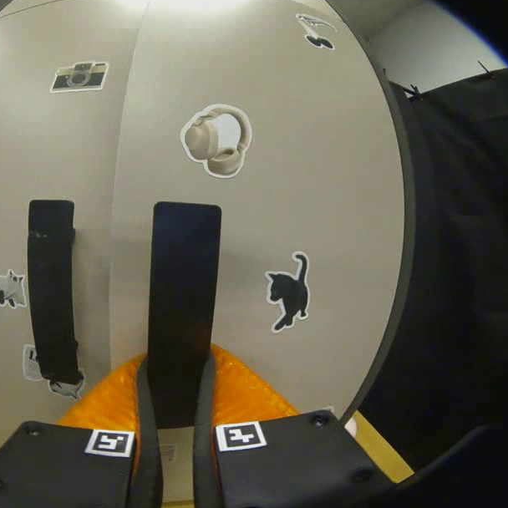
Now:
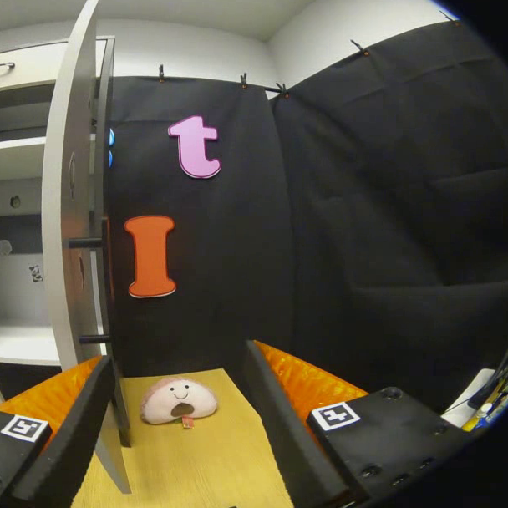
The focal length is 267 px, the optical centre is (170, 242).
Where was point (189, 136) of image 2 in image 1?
hidden
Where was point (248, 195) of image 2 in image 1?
hidden
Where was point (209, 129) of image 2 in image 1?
hidden
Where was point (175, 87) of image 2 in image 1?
hidden
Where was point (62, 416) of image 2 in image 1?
on the gripper
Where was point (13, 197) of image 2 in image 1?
hidden
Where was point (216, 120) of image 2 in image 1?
hidden
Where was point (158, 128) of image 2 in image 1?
hidden
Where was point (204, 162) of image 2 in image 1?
hidden
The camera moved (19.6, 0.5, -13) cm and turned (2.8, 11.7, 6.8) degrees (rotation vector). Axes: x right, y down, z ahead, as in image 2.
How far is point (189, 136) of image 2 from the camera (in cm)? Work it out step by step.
In image 1: hidden, so can't triangulate
Estimated depth ≈ 92.7 cm
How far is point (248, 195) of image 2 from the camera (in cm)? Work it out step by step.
In image 1: hidden, so can't triangulate
Estimated depth ≈ 96.0 cm
